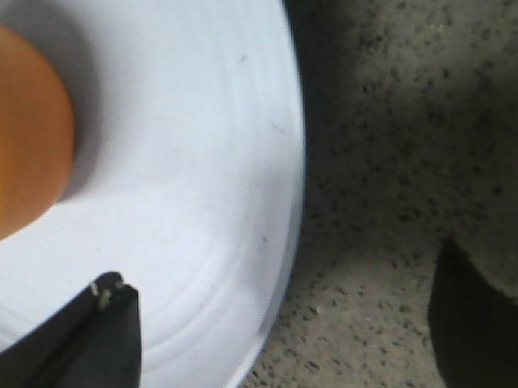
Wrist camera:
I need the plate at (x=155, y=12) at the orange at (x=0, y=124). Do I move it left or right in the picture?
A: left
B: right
A

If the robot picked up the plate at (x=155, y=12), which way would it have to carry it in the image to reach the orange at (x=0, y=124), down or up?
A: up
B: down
B

